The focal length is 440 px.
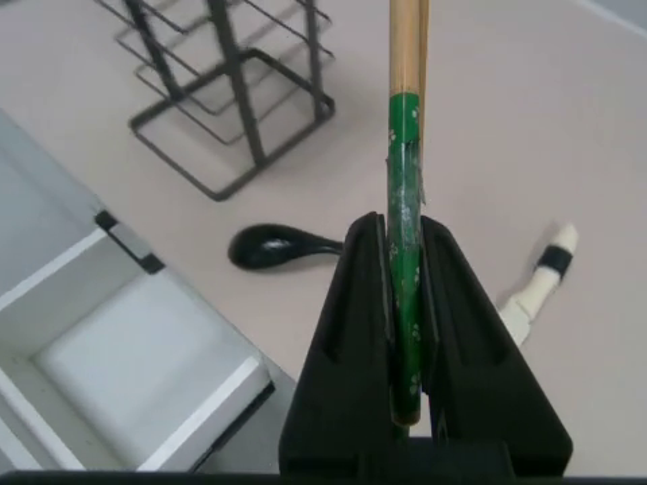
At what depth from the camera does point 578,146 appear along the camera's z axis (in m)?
0.496

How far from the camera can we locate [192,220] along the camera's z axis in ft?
1.292

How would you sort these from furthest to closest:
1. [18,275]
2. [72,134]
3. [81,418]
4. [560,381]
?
1. [18,275]
2. [81,418]
3. [72,134]
4. [560,381]

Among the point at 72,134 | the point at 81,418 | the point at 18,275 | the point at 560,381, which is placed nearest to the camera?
the point at 560,381

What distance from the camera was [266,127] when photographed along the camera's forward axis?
18.11 inches

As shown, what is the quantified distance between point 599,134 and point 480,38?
0.203m

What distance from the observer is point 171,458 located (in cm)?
53.0

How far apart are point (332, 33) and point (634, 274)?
445mm

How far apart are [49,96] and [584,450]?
57.5 centimetres

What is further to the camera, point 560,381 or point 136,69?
point 136,69

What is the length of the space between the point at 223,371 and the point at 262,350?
0.421 metres

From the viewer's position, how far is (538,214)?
436mm

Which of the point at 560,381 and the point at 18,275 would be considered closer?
the point at 560,381

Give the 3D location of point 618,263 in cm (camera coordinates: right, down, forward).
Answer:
(29.3, 2.1, 41.1)

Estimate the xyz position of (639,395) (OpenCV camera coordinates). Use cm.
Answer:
(26.3, 12.8, 34.1)

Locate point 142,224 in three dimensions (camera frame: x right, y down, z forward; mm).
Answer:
(-152, -15, 389)

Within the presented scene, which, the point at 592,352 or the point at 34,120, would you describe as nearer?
the point at 592,352

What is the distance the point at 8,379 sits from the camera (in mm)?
616

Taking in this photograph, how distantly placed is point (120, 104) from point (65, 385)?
0.477 meters

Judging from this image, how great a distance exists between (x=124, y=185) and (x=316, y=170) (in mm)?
172

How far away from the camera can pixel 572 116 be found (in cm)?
51.8

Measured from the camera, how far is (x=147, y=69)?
1.625 ft

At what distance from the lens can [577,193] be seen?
457 millimetres
